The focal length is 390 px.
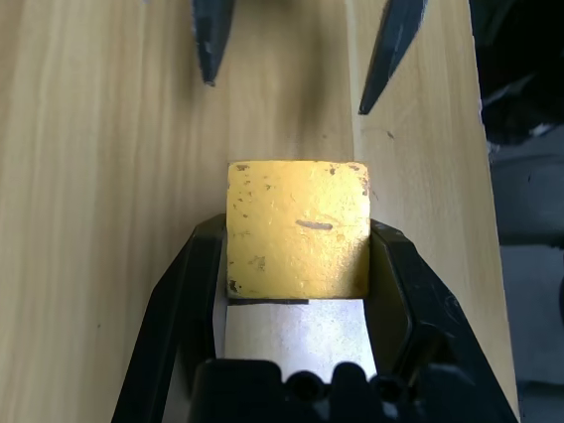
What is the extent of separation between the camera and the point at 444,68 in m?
0.28

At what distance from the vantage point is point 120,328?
0.23 m

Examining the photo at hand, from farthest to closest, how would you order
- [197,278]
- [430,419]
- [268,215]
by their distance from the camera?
[268,215]
[197,278]
[430,419]

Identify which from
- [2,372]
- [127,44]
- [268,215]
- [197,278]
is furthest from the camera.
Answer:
[127,44]

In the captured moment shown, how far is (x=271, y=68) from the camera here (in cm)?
26.9

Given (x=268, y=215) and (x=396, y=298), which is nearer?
(x=396, y=298)

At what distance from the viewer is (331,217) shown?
0.362 ft

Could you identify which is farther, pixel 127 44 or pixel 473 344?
pixel 127 44

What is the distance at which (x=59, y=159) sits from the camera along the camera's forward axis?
9.61 inches

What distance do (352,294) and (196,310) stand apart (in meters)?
0.05

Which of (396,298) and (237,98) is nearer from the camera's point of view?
(396,298)

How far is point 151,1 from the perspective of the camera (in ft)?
0.89

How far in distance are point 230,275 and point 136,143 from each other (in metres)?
0.17

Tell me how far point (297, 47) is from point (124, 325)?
214 millimetres

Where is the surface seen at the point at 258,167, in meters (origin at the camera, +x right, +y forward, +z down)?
(-0.007, 0.113, -0.013)

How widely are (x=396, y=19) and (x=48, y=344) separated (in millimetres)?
251

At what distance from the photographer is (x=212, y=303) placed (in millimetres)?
82

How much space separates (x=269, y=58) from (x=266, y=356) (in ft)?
0.64

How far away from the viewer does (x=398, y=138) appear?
267 millimetres

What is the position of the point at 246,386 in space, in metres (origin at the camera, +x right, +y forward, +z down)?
(-0.006, 0.061, 0.027)

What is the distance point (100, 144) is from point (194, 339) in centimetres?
21.0

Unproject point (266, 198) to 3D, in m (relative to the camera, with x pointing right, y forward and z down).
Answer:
(-0.004, 0.111, -0.004)

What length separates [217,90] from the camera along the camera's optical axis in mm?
263
